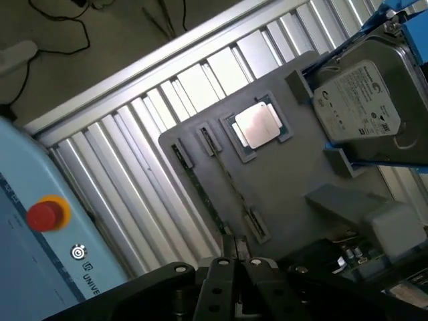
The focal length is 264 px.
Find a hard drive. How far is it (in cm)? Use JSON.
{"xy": [365, 101], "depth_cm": 20.6}
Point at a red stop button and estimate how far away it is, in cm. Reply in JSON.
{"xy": [45, 214], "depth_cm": 25.3}
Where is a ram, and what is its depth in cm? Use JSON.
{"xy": [201, 194], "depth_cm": 29.9}
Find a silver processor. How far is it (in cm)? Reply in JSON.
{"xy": [257, 124], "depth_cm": 28.8}
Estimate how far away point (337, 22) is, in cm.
30.4
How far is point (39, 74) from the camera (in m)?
1.132
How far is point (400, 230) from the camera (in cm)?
16.9
